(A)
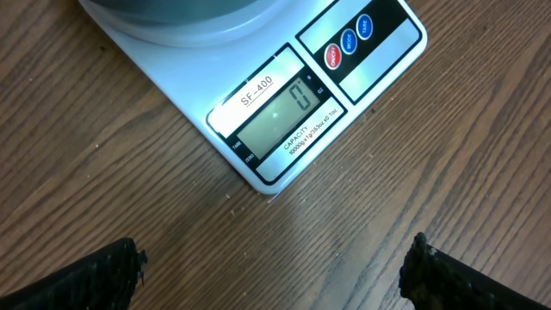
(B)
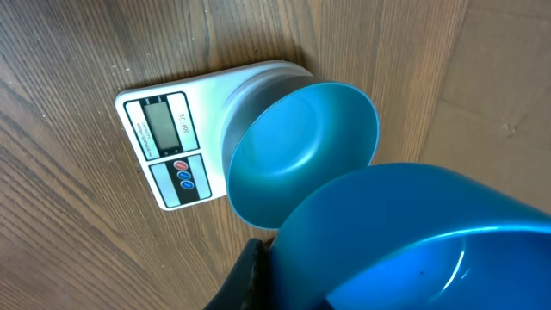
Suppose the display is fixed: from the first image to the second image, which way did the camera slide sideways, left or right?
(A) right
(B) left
A
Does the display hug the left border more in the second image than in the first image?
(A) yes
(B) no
A
